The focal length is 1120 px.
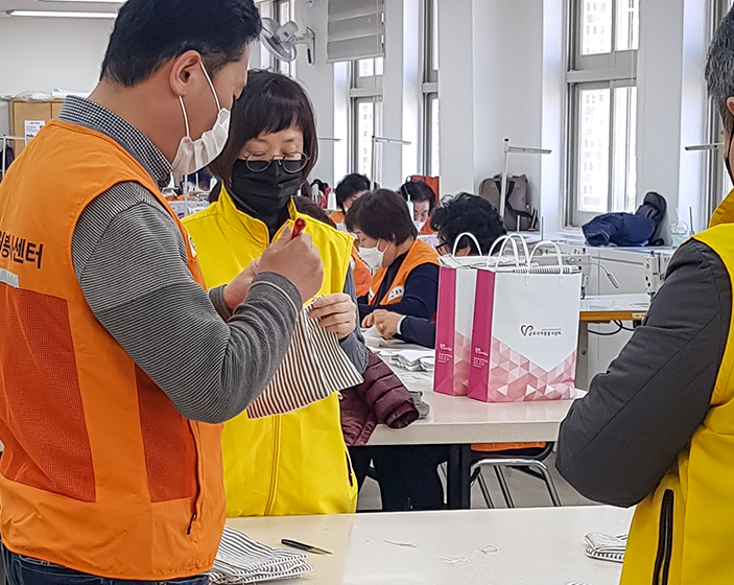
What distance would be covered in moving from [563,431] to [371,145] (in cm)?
1020

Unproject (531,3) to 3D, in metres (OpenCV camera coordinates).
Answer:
(1.20, -2.11, 8.16)

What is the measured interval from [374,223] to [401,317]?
52 cm

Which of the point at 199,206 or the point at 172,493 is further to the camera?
the point at 199,206

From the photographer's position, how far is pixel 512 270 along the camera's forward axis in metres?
2.72

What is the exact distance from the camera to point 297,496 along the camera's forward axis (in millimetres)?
2049

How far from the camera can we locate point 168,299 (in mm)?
1116

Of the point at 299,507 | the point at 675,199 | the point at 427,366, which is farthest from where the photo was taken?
the point at 675,199

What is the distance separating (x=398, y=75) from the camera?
996 centimetres

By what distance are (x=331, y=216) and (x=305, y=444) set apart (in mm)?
6000

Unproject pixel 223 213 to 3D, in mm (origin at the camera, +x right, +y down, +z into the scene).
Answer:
(-273, -150, 2127)

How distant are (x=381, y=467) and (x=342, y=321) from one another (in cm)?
166

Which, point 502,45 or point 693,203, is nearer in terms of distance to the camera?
point 693,203

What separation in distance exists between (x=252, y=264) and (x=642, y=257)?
487cm

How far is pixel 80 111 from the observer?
4.09ft

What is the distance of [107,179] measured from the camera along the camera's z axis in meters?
1.15

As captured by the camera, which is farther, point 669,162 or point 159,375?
point 669,162

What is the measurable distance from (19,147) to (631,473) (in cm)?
1535

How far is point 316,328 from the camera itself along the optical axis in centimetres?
190

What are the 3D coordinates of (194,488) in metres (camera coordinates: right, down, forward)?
(-0.19, 0.21, 1.20)

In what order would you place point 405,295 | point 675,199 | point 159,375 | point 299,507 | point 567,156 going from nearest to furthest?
point 159,375 → point 299,507 → point 405,295 → point 675,199 → point 567,156

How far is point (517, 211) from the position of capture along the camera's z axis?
8122 millimetres

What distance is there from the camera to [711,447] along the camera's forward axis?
104 cm
